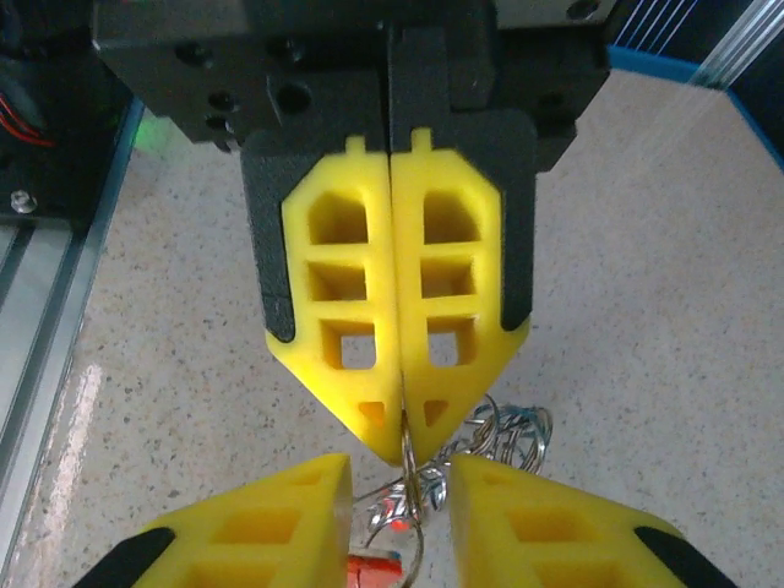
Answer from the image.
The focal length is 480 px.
the silvery metal strip at (47,366) separation from fingertips: 250 mm
